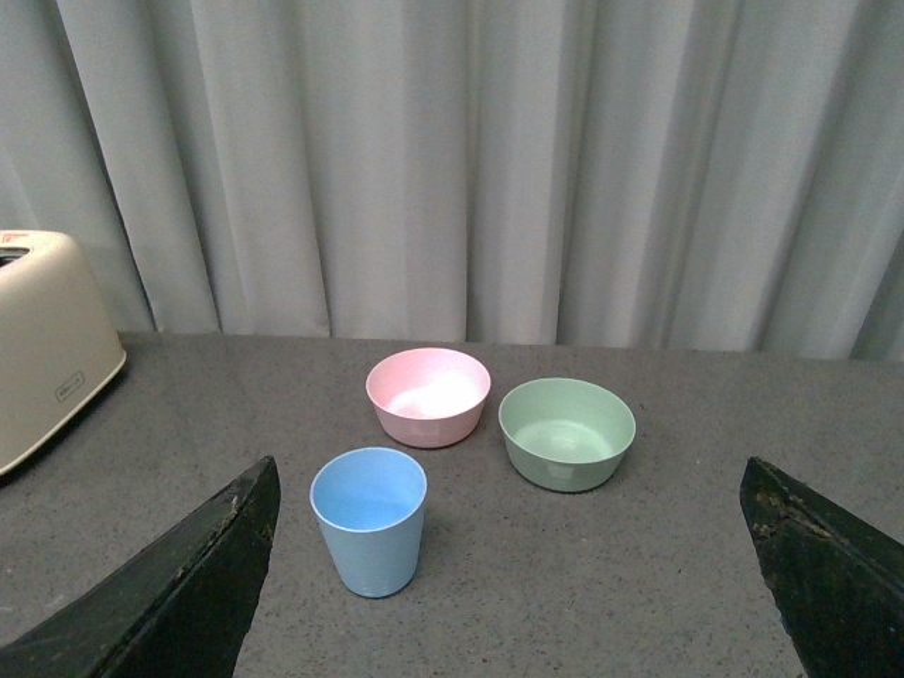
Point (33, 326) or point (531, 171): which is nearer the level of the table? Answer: Point (33, 326)
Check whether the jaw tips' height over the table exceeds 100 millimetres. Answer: Yep
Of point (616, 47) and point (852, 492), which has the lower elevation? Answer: Point (852, 492)
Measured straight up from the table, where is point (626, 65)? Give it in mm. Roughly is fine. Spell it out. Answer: Three hundred fourteen millimetres
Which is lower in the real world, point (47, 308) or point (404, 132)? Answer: Point (47, 308)
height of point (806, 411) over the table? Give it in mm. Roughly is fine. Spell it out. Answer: Zero millimetres
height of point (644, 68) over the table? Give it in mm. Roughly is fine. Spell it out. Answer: Three hundred twelve millimetres
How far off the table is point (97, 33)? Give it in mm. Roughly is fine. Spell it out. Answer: Three hundred forty-four millimetres
